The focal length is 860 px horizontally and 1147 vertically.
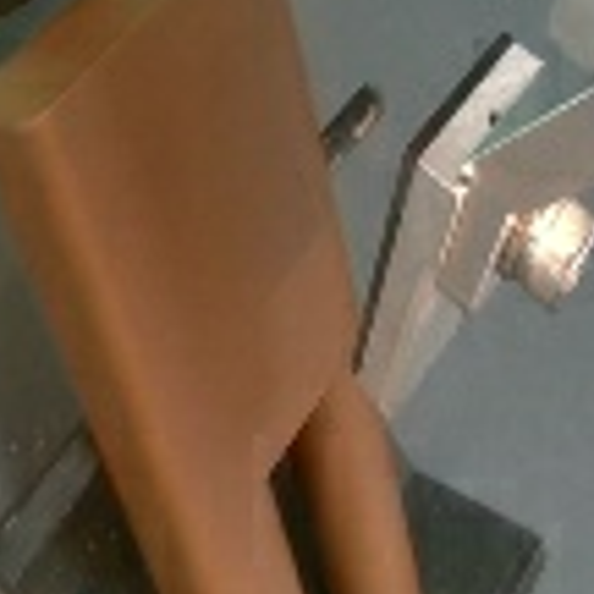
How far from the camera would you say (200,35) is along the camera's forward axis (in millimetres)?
143

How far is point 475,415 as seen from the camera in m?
0.29

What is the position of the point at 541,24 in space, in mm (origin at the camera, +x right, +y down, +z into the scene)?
(92, -78, 349)

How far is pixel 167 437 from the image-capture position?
0.496 ft

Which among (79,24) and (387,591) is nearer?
(79,24)

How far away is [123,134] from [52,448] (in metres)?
0.11

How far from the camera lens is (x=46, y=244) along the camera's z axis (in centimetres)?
13.3

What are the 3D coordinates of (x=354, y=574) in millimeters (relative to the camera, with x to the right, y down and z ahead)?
(14, 52, 219)

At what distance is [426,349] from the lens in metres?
0.14

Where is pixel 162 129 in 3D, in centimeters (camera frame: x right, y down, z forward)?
(-2.2, -2.1, 13.9)

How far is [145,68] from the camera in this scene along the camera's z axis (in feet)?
0.44

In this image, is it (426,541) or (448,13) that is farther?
(448,13)

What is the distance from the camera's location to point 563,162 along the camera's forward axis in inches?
4.13

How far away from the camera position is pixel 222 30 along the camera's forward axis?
0.480 ft

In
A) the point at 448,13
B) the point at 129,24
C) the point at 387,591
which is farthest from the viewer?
the point at 448,13

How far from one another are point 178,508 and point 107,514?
6.8 centimetres

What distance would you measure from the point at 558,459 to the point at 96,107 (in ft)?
0.72

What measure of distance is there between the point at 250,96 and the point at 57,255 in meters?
0.04

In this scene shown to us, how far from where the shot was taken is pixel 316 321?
0.584 feet

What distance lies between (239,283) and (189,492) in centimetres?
3.0

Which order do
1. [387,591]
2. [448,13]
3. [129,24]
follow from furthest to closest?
1. [448,13]
2. [387,591]
3. [129,24]
